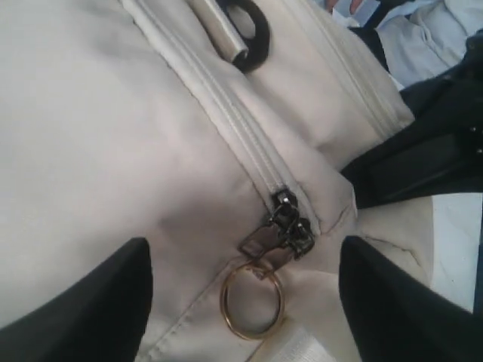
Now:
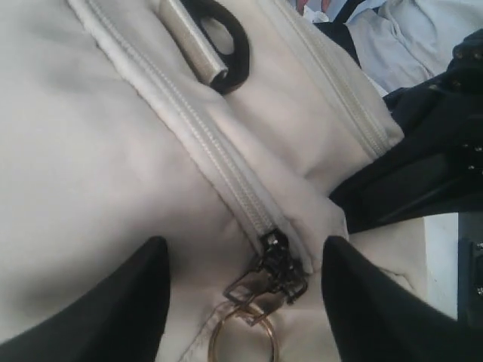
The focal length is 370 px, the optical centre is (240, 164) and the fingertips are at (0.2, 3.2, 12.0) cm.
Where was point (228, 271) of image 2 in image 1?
[240, 229]
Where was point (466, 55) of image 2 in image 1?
[479, 46]
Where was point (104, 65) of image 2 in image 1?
[139, 39]
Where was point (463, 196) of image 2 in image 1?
[471, 178]
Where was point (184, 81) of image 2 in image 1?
[209, 57]
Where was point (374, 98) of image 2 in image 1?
[387, 83]
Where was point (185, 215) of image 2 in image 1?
[204, 171]
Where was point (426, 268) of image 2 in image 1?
[432, 247]
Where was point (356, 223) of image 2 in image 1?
[365, 199]
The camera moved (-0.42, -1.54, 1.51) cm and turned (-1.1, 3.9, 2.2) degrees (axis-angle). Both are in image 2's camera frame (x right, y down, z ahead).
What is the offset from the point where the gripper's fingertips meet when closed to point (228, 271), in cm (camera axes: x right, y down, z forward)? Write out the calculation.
Match in image 1: (240, 229)
Lens distortion: small
With the camera's turn undone = (240, 229) rotated by (1.1, -3.9, -2.2) degrees = (217, 222)
Shift in y = 222 − 271 = -49 px
Pixels from centre = 222 − 164 = 58 px
Depth = (focal length × move down − pixels from centre × move ahead) / shift = (370 × (-1.54) − 58 × 1.51) / (-49) = (-569.8 − 87.58) / (-49) = -657.38 / (-49) = 13.4 cm
Right of the camera = (x − centre x) × depth / focal length = (228 − 240) × 13.4 / 370 = -0.4 cm
Down from the camera = (y − centre y) × depth / focal length = (271 − 164) × 13.4 / 370 = 3.9 cm
Offset = (right, down, depth) − fingertips = (-0.4, 3.9, 13.4) − (0.2, 3.2, 12.0) = (-0.6, 0.7, 1.4) cm
Would closing now pinch that exact spot? maybe
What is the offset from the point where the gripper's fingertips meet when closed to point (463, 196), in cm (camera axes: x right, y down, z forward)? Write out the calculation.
Match in image 1: (471, 178)
Lens distortion: small
With the camera's turn undone = (471, 178) rotated by (1.1, -3.9, -2.2) degrees = (438, 162)
Shift in y = 162 − 196 = -34 px
Pixels from centre = 162 − 164 = -2 px
Depth = (focal length × move down − pixels from centre × move ahead) / shift = (370 × (-1.54) − (-2) × 1.51) / (-34) = (-569.8 − (-3.02)) / (-34) = -566.78 / (-34) = 16.7 cm
Right of the camera ≈ 9.9 cm
Down from the camera ≈ 1.4 cm
Offset = (right, down, depth) − fingertips = (9.9, 1.4, 16.7) − (0.2, 3.2, 12.0) = (9.7, -1.8, 4.7) cm
Would closing now pinch that exact spot? no
